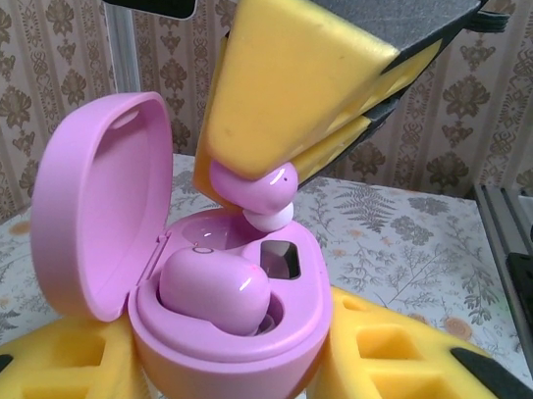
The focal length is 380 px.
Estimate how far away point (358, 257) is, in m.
0.515
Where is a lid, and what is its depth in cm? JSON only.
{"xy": [102, 193], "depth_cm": 7.9}
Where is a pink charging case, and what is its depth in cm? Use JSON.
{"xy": [102, 242], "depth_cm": 7.7}
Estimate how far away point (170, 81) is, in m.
0.854
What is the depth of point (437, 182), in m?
0.709
